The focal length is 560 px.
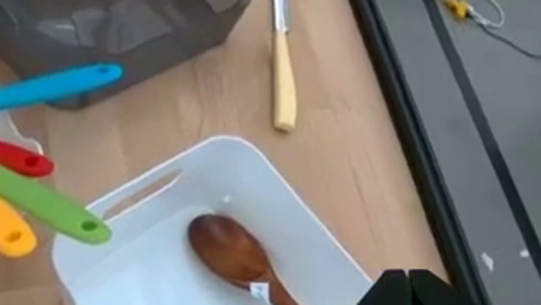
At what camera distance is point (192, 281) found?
1.243ft

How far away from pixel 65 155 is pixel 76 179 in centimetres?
2.0

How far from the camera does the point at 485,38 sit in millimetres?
2212

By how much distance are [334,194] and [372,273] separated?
7.4 centimetres

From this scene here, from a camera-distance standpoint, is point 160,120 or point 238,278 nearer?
point 238,278

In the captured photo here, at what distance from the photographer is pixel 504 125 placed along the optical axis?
1.96 metres

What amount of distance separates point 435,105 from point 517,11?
0.91m

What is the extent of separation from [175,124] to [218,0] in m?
0.13

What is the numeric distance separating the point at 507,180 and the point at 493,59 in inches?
23.38

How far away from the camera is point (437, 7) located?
2.20 metres

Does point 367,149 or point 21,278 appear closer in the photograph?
point 21,278

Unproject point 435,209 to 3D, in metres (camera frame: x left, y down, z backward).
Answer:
(-0.150, 0.052, -0.483)

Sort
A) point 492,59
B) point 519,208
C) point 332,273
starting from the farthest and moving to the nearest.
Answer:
point 492,59, point 519,208, point 332,273

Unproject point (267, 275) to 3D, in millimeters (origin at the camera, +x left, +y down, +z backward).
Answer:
(1, 82, -369)

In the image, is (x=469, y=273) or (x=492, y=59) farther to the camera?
(x=492, y=59)

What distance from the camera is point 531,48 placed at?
7.577 feet

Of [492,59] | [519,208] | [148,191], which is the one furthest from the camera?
[492,59]

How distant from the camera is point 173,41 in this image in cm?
44.0

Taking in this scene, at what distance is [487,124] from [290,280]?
5.735 ft

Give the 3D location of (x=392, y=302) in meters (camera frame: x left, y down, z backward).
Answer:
(-0.019, 0.024, -0.084)

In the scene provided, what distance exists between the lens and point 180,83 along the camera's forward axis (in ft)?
1.55

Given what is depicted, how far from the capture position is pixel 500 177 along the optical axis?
1.81 m

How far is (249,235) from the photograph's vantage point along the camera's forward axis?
0.39 metres
